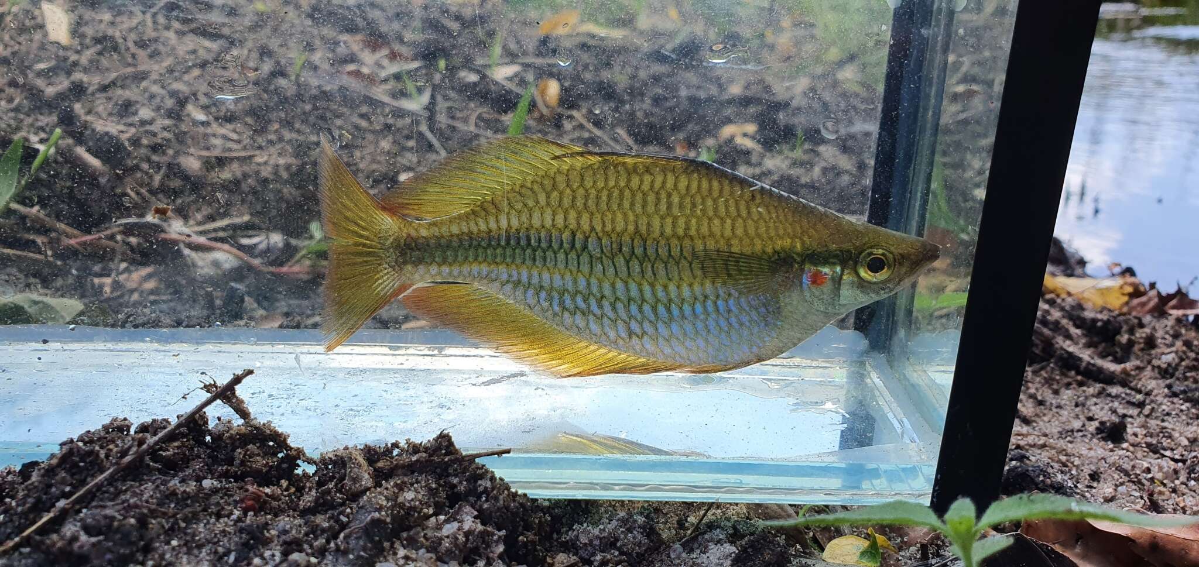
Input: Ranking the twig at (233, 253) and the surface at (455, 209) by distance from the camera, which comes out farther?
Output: twig at (233, 253)
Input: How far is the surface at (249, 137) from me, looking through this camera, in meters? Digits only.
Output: 0.197
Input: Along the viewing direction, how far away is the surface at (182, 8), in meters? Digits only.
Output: 0.191
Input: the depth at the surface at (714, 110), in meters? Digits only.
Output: 0.185
